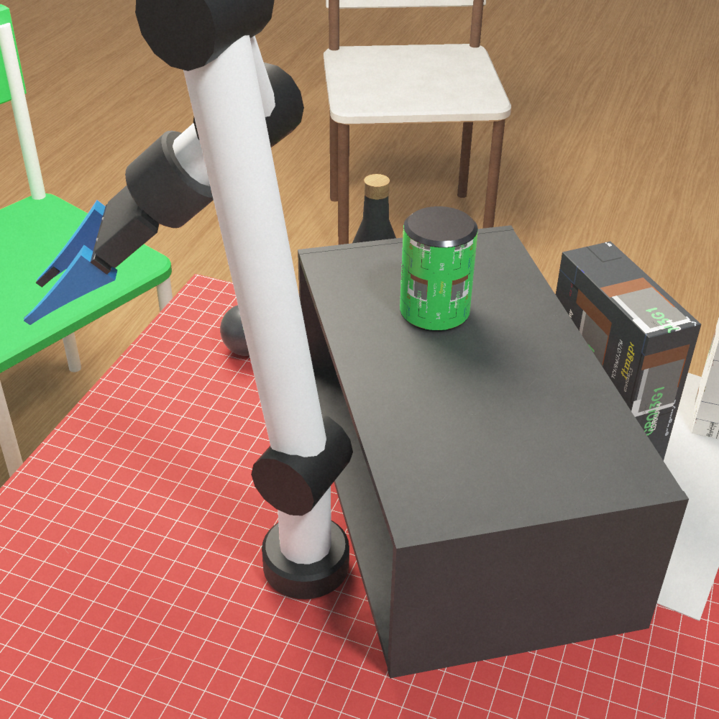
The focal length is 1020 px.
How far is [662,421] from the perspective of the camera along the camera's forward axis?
3.534 ft

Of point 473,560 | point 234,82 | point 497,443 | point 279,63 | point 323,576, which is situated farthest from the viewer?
point 279,63

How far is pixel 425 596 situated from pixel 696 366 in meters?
1.730

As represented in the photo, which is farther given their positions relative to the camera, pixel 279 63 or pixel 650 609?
pixel 279 63

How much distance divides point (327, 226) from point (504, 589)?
209.9 cm

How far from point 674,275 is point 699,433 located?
1621mm

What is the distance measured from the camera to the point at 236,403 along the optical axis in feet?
4.061

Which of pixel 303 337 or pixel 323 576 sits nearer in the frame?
pixel 303 337

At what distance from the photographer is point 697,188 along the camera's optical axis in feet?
10.142

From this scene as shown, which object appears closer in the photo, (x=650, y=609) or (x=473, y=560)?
(x=473, y=560)

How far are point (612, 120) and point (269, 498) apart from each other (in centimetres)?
283.4

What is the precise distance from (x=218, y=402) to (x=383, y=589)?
350 millimetres

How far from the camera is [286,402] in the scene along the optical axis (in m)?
0.879

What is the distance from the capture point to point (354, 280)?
44.39 inches

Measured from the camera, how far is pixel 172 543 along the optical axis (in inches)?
41.96

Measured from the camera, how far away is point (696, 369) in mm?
2416

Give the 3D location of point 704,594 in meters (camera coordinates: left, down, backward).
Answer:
(-0.345, 0.235, -1.020)

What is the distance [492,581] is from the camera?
88.5 cm

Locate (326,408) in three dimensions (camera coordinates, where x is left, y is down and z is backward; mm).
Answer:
(40, 58, -1219)

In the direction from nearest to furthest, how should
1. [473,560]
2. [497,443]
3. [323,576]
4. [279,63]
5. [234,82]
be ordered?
[234,82] < [473,560] < [497,443] < [323,576] < [279,63]

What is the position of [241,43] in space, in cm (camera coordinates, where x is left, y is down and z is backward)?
(8.3, -22.2, -71.5)

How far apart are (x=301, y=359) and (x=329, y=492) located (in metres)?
0.164

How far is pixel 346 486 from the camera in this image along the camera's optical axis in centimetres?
111.9
